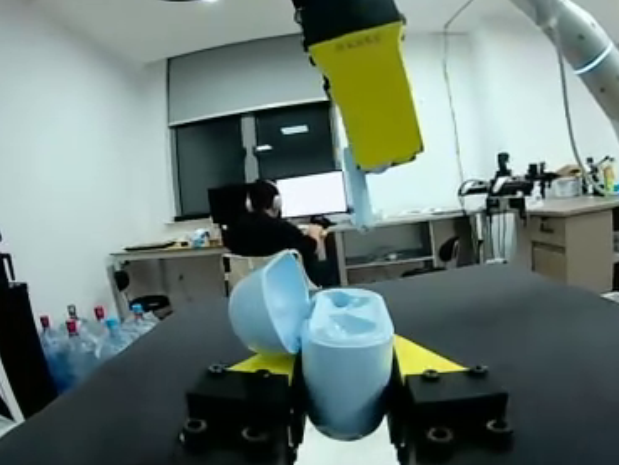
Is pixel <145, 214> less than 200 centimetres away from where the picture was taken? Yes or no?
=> No
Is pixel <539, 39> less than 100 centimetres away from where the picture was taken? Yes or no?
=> No
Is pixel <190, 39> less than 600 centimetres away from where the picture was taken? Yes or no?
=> Yes
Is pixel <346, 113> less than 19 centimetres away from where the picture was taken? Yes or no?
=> Yes
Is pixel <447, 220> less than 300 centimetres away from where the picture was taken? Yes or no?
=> Yes
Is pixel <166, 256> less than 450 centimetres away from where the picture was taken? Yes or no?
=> Yes
